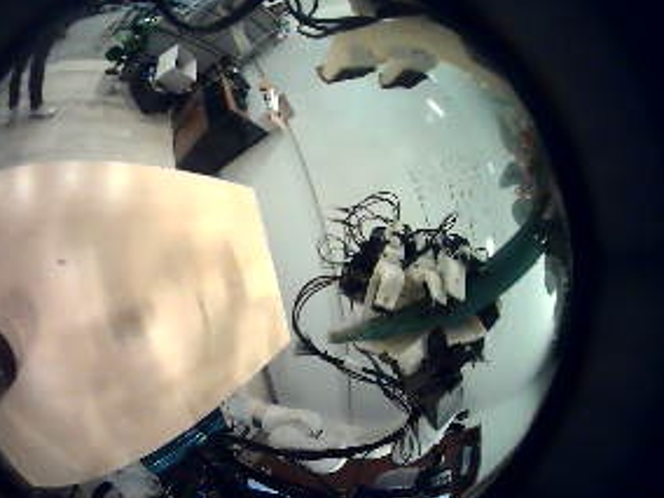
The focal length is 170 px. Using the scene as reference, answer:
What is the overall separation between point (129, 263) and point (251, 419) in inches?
22.76

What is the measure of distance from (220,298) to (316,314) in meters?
0.880

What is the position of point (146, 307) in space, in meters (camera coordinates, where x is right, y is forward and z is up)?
(-0.390, 0.216, -0.124)

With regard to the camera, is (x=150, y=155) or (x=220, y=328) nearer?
(x=220, y=328)

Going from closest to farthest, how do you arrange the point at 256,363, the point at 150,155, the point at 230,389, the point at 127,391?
the point at 127,391, the point at 230,389, the point at 256,363, the point at 150,155

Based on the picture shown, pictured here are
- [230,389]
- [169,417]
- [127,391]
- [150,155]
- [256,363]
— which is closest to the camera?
[127,391]

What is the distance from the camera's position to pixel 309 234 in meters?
1.207

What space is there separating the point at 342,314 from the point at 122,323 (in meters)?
1.178

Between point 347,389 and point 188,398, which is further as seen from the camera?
point 347,389

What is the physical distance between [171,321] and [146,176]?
40.8 centimetres

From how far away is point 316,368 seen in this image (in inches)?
49.13

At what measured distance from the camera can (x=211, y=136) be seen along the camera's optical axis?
928 mm

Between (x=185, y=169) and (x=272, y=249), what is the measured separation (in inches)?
40.88

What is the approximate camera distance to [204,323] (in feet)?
1.179

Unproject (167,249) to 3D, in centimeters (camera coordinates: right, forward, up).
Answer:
(-39.9, 30.3, 1.3)

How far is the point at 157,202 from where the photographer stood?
298 mm

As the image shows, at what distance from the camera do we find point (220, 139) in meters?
1.000

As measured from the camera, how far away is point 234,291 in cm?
50.5

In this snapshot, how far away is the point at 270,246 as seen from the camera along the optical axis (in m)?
1.283

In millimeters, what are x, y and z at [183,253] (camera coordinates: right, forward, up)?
(-385, 349, -2)

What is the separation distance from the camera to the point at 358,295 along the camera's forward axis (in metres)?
0.213

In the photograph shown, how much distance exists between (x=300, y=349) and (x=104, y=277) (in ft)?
1.483
